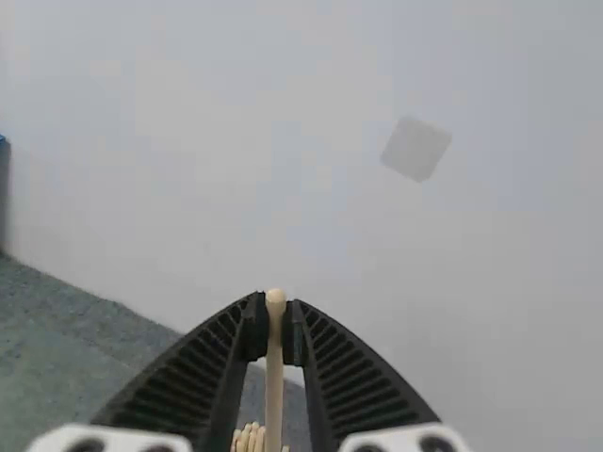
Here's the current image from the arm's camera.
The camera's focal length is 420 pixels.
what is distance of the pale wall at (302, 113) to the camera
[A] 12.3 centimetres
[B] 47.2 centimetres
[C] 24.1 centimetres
B
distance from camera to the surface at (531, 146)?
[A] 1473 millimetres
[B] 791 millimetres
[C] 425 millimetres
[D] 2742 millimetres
C
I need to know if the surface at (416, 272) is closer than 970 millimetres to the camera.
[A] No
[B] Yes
B
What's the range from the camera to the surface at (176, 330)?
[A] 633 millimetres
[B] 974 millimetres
A
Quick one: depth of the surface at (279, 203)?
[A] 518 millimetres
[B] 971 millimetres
A
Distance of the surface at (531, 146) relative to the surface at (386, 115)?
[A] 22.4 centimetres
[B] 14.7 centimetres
B
